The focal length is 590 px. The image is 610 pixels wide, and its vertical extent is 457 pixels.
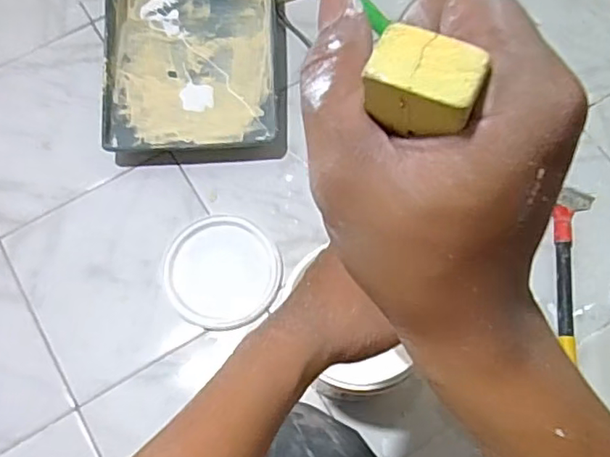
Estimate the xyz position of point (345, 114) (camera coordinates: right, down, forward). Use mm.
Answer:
(12, -34, 180)

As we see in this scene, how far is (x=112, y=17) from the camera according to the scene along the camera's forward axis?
41.24 inches

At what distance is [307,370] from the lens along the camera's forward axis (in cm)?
34.4

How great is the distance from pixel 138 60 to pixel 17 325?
0.487m

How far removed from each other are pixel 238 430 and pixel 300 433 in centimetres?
36.8

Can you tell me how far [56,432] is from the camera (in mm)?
838

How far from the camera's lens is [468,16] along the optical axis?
6.55 inches

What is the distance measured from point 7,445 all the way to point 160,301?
0.961 ft

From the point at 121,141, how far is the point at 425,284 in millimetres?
854

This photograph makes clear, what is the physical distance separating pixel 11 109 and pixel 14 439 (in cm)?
55.5

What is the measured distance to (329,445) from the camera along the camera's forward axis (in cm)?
63.6

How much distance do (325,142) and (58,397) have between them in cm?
80.6

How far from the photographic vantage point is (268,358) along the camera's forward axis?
339mm

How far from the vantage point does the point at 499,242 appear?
0.572ft

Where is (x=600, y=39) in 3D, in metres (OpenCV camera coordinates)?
(0.540, -0.344, 1.092)

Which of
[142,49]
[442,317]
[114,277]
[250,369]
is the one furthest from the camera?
[142,49]

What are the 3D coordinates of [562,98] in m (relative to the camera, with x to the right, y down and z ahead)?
(0.068, -0.034, 0.157)

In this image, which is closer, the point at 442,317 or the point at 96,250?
the point at 442,317

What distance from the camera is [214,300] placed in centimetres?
89.9

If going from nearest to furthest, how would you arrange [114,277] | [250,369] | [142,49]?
[250,369] < [114,277] < [142,49]

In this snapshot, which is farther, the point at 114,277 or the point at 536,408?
the point at 114,277

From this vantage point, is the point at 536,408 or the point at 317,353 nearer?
the point at 536,408

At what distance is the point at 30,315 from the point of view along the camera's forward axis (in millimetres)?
884
